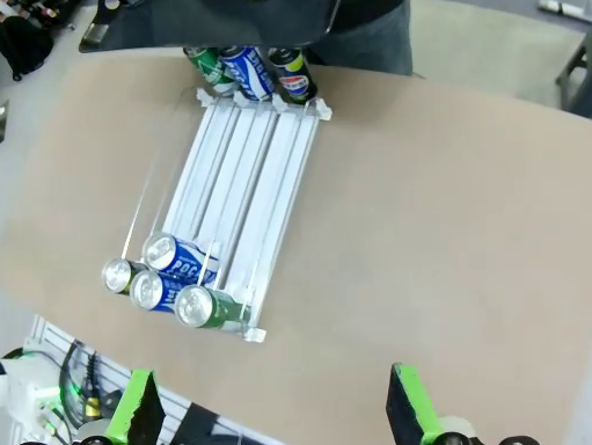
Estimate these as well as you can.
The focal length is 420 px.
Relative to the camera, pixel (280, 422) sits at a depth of 56.1 cm.
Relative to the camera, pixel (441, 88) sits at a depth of 62.2 cm.
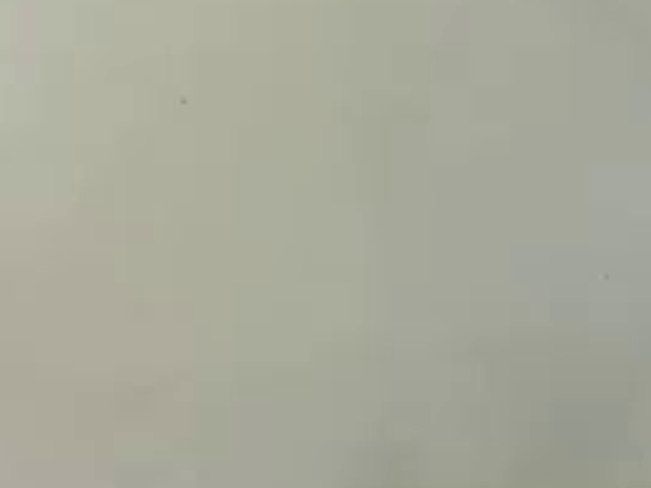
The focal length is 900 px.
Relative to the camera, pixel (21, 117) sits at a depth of 30.5 cm.
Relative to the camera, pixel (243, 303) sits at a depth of 27.0 cm.
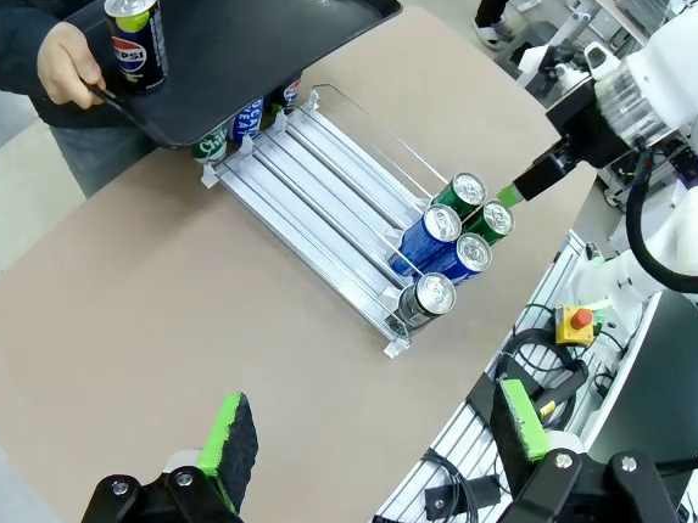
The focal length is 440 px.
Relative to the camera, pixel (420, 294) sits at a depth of 51.7 cm.
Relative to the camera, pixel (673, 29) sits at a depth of 28.4 cm.
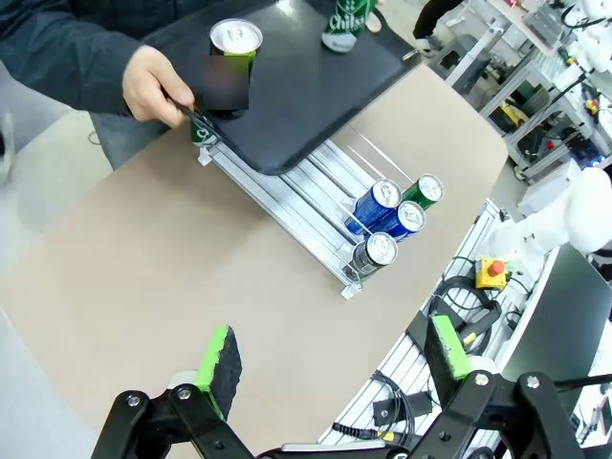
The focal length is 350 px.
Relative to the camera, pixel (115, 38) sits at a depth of 36.2 cm.
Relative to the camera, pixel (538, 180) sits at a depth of 209.6 cm.
